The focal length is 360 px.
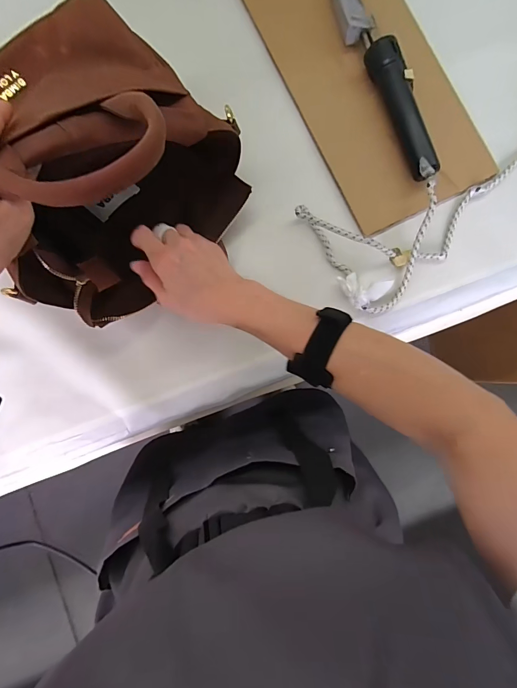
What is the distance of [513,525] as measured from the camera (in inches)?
7.43

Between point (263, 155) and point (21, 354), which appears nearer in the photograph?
point (21, 354)

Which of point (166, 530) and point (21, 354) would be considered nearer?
point (166, 530)

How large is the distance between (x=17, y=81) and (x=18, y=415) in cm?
32.3

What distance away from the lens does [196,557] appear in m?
0.222

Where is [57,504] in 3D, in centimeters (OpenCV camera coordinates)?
(-68.4, 54.9, 122.4)

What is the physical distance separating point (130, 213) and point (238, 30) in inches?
10.68

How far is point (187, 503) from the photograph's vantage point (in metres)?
0.345

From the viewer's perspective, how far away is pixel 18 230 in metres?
0.248

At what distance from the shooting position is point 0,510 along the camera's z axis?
108.5 centimetres

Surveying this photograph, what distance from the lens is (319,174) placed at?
1.418 feet

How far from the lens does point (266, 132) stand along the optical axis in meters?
0.436

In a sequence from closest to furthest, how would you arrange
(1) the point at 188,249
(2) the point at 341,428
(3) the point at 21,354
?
1. (1) the point at 188,249
2. (3) the point at 21,354
3. (2) the point at 341,428

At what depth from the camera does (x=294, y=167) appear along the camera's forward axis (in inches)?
17.06

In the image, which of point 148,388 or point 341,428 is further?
point 341,428

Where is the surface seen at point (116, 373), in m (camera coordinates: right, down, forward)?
(-0.156, 0.033, 0.394)

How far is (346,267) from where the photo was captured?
0.422 m

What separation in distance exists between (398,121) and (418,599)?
468mm

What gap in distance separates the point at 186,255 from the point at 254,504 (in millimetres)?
230

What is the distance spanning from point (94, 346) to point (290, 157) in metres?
0.318

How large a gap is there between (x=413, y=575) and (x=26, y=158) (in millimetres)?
336

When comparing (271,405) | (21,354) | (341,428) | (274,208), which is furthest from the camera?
(271,405)

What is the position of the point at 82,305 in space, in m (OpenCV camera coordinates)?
(-0.170, -0.037, 0.346)
